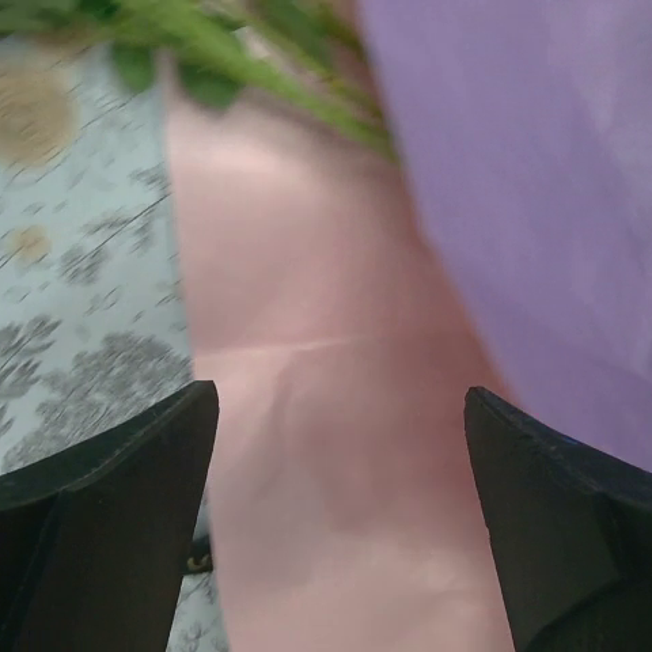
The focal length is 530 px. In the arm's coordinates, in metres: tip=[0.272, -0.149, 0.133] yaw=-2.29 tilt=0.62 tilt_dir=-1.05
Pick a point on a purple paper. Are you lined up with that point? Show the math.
Purple paper: pixel (594, 146)
Spot straight below the gripper: (288, 300)
Error right in the picture ≈ 0.146 m
Error up in the picture ≈ 0.072 m
Picture right, in the arm's axes = (cos(yaw), sin(yaw)) = (cos(-2.29), sin(-2.29)) = (-0.659, -0.752)
Picture up, in the arm's axes = (-sin(yaw), cos(yaw)) = (0.752, -0.659)
Move = error right * picture right + error up * picture up = 0.146 * (-0.659, -0.752) + 0.072 * (0.752, -0.659) = (-0.042, -0.157) m
Goal = tip + move = (0.272, -0.149) + (-0.042, -0.157) = (0.230, -0.306) m
Distance to move = sqrt((-0.042)^2 + (-0.157)^2) = 0.163 m
Lined up (within 0.02 m)? 0.163 >= 0.02, so no
